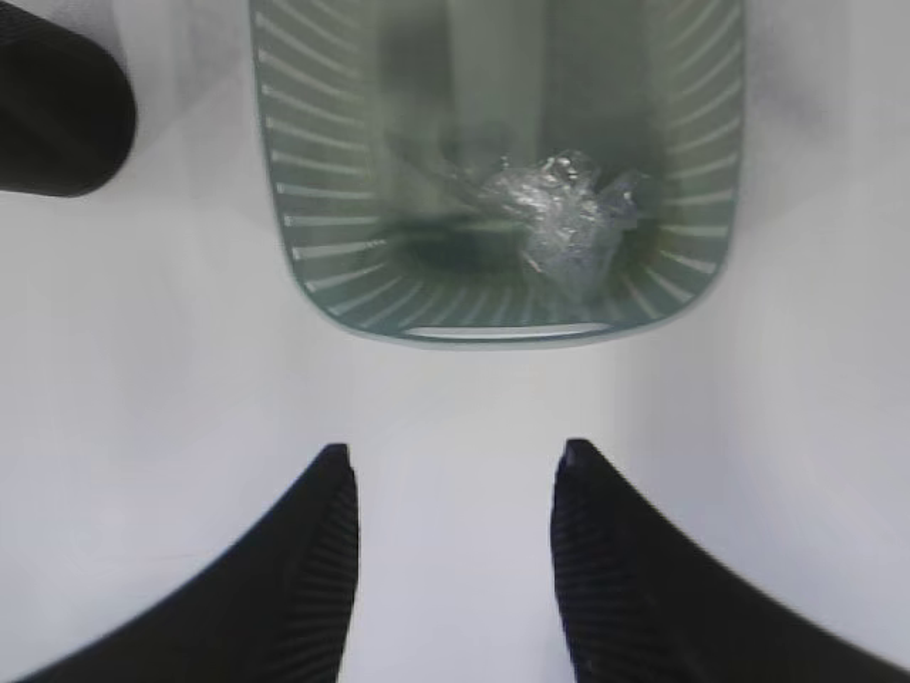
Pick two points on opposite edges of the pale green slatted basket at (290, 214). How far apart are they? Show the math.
Physical size ≈ 15.3 cm
Edges: (268, 172), (740, 172)
Size in the image = 740 − 268 = 472 px
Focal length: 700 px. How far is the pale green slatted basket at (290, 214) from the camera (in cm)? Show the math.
Distance from the camera = focal length × physical size ÷ size in the image = 700 × 15.3 ÷ 472 = 22.7 cm
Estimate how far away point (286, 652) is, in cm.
6.9
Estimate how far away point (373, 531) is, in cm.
33.7
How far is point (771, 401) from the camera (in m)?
0.300
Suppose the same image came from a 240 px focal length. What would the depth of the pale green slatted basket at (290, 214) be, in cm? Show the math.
Distance from the camera = focal length × physical size ÷ size in the image = 240 × 15.3 ÷ 472 = 7.8 cm
